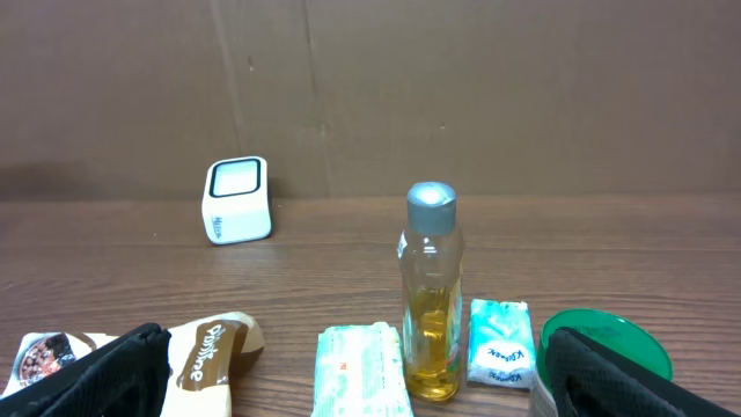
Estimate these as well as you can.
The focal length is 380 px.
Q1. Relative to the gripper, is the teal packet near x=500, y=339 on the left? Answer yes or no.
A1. no

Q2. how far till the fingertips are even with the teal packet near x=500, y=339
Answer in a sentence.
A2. The gripper's remaining advance to be level with the teal packet near x=500, y=339 is 0.160 m.

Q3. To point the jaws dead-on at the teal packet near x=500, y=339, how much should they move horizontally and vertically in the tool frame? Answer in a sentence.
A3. To line the gripper up with the teal packet near x=500, y=339 in its own frame, it should move 0.107 m right and 0.153 m down.

